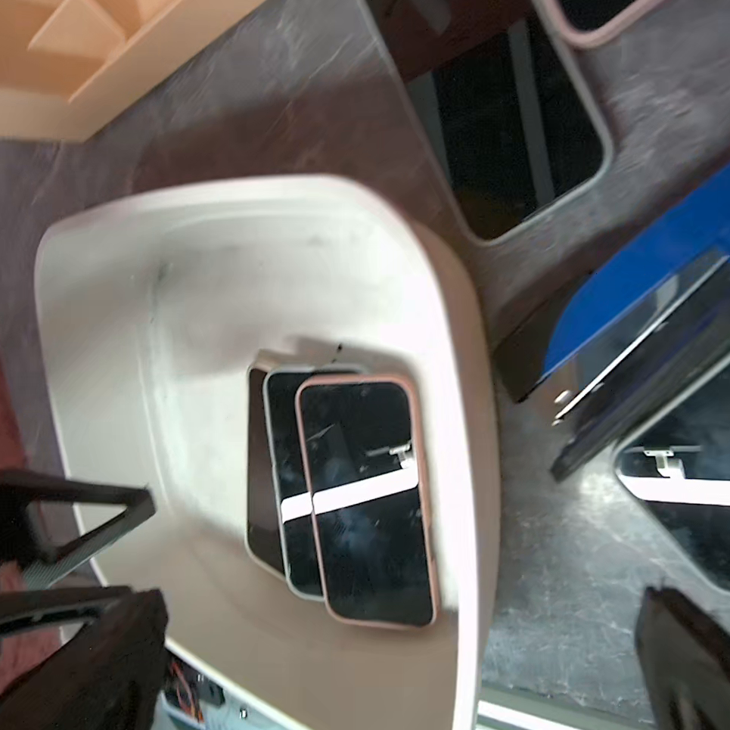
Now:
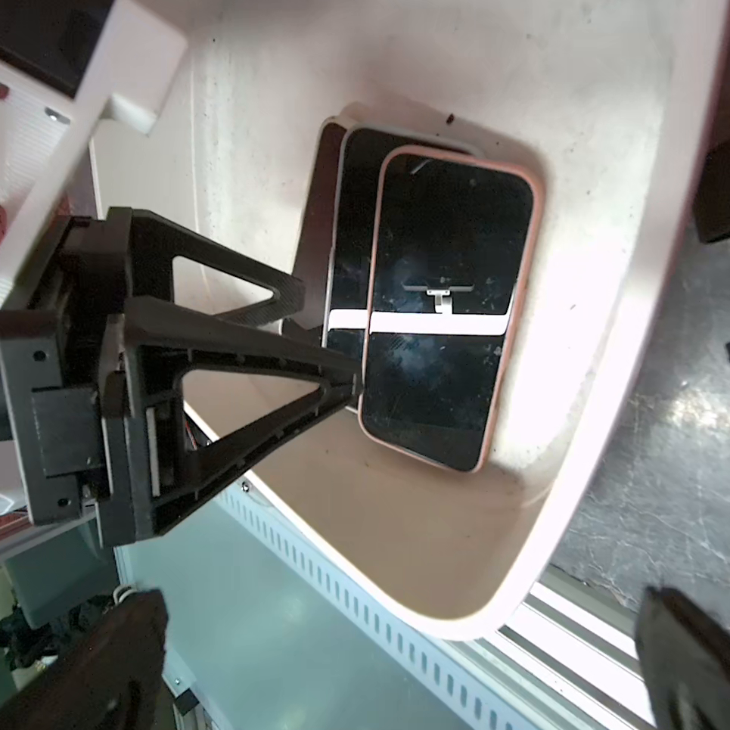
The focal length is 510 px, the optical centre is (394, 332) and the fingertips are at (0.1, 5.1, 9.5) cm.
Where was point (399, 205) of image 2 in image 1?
[317, 421]
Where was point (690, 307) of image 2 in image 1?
[533, 443]
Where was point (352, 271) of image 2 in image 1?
[291, 478]
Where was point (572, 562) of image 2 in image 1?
[533, 679]
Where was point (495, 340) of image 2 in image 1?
[413, 505]
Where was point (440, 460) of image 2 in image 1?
[402, 621]
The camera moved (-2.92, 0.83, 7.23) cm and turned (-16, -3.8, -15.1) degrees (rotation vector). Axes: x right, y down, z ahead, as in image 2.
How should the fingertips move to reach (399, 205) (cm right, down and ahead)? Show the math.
In image 1: (317, 421)
Lens distortion: small, but non-square pixels can throw off triangulation
Depth ≈ 23.6 cm
Right of the camera ≈ 0.3 cm
Down from the camera ≈ -5.5 cm
From the fingertips = (right, down, depth) - fingertips = (0.3, -5.5, 23.6) - (0.1, 5.1, 9.5) = (0.2, -10.6, 14.1) cm
Between the fingers? no
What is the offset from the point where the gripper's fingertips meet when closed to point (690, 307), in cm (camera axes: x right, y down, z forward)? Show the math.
In image 1: (533, 443)
Lens distortion: small
Corrected for the turn = (533, 443) rotated by (16, 3.8, 15.1) degrees = (550, 337)
Parallax in x = 550 - 690 = -140 px
Pixels from centre = 550 - 394 = 156 px
Depth = (focal length × move right - pixels from centre × move ahead) / parallax = (510 × (-2.92) - 156 × 7.23) / (-140) = (-1489.2 - 1127.88) / (-140) = -2617.08 / (-140) = 18.7 cm
Right of the camera = (x - centre x) × depth / focal length = (690 - 394) × 18.7 / 510 = 10.9 cm
Down from the camera = (y - centre y) × depth / focal length = (307 - 332) × 18.7 / 510 = -0.9 cm
From the fingertips = (right, down, depth) - fingertips = (10.9, -0.9, 18.7) - (0.1, 5.1, 9.5) = (10.8, -6.0, 9.2) cm
Between the fingers? no
